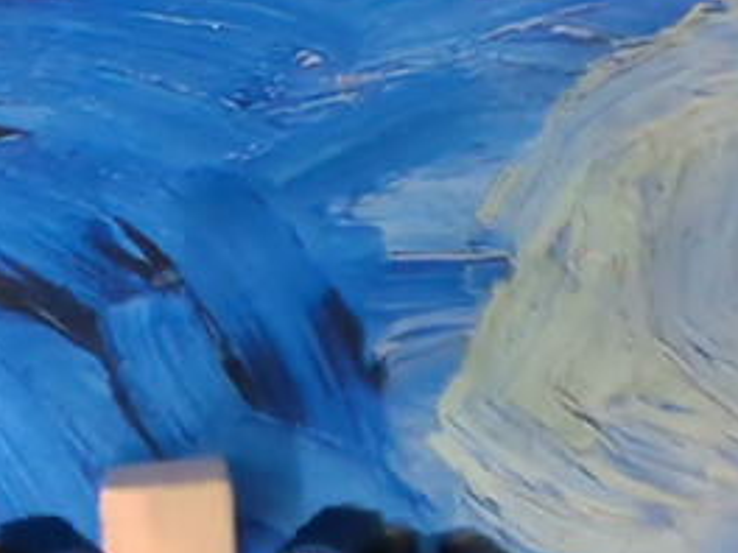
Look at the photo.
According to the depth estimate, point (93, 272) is 313 millimetres from the camera.
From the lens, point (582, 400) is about 333 millimetres away.
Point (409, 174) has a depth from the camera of 324 millimetres.
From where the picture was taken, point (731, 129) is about 334 millimetres away.
